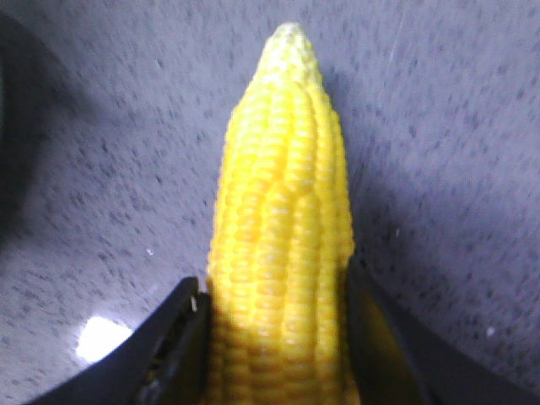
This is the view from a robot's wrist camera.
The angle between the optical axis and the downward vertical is 15°.
